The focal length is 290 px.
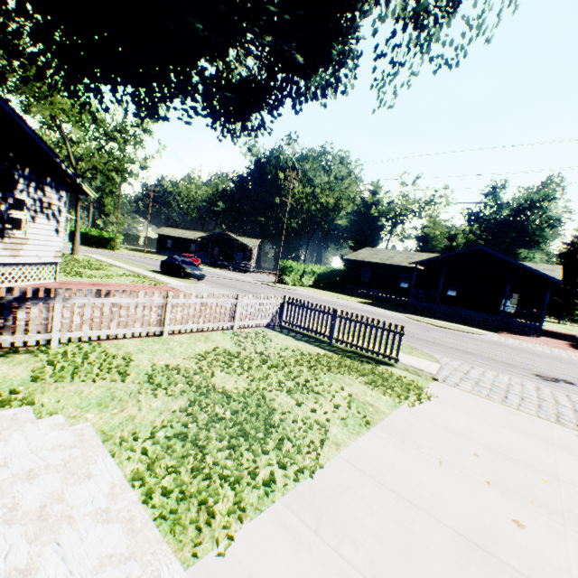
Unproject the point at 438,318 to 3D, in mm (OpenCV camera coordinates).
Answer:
(12954, 2544, 25047)

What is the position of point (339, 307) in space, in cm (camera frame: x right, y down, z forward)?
(369, 136, 2128)

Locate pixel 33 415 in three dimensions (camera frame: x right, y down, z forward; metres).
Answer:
(-2.75, 1.37, 3.11)

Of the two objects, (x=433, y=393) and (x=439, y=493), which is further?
(x=433, y=393)

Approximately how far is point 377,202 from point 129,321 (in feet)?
202

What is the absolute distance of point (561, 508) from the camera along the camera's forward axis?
3.85 m

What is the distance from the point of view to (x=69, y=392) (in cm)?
470

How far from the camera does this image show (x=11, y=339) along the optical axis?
5.82 m

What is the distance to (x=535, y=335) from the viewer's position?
22531 millimetres

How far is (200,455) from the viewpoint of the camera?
3738 millimetres

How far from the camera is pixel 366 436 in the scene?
4797 mm

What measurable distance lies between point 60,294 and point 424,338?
572 inches

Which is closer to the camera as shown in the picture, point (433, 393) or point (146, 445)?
point (146, 445)

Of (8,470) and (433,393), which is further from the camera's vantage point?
(433,393)

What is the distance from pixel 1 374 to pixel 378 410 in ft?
22.4

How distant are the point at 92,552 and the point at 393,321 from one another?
18614mm

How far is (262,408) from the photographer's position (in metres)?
5.16

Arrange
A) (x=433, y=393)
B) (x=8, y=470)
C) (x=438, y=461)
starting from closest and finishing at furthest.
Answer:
(x=8, y=470) < (x=438, y=461) < (x=433, y=393)

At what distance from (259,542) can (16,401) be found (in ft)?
13.2

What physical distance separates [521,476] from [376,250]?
125ft

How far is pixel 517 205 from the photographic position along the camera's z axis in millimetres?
69625

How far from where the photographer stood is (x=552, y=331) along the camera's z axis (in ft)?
97.3

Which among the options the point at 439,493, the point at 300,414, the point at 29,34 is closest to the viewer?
the point at 439,493
